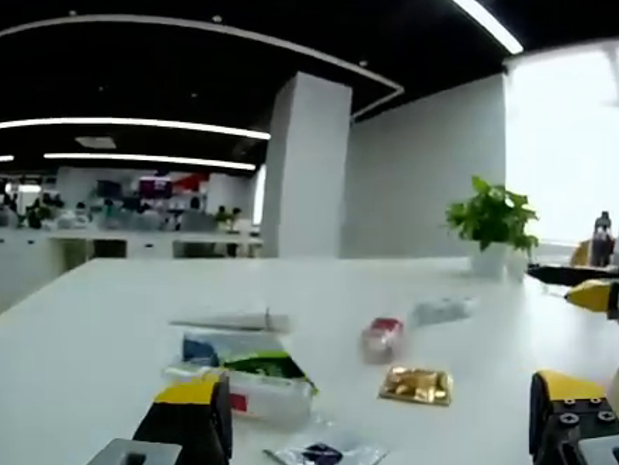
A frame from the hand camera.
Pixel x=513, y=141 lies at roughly 7 feet from the camera.
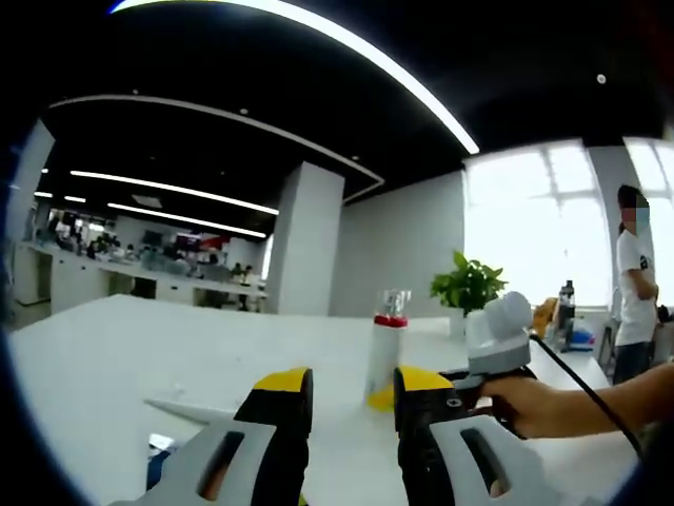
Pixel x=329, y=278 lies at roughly 10 feet from the camera.
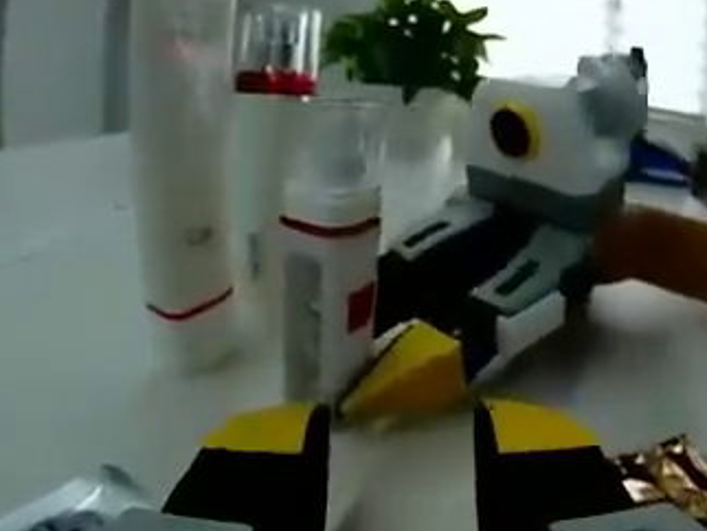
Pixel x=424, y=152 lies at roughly 3 feet from the camera.
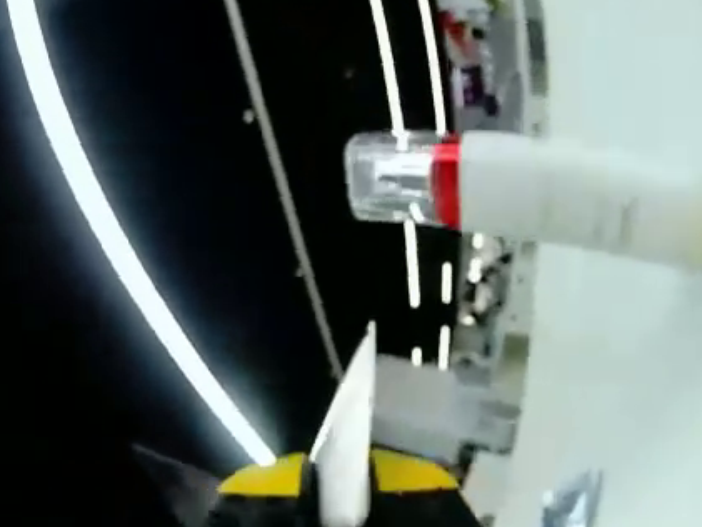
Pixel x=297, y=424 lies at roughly 13 feet from the camera.
